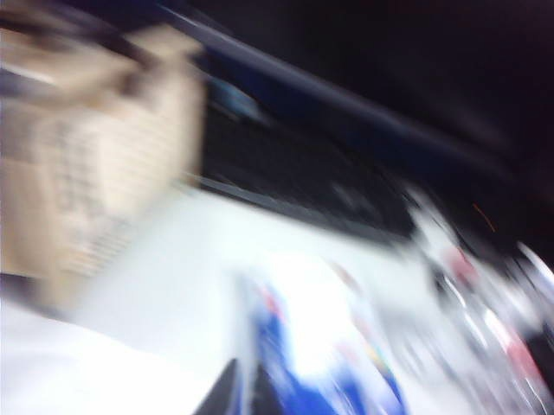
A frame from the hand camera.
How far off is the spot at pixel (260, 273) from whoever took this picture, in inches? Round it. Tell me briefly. The depth of the spot at pixel (260, 273) is 16 inches.
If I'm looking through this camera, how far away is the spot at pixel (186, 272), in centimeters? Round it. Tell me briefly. The range from the camera to the spot at pixel (186, 272) is 35 centimeters.
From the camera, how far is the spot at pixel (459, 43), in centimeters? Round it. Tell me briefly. The depth of the spot at pixel (459, 43) is 45 centimeters.
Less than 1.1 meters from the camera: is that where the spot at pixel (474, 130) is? yep
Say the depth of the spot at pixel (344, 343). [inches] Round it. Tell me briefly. The distance from the camera to the spot at pixel (344, 343) is 12 inches.
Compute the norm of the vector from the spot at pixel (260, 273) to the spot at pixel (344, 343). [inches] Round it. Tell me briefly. distance from the spot at pixel (260, 273) to the spot at pixel (344, 343) is roughly 5 inches
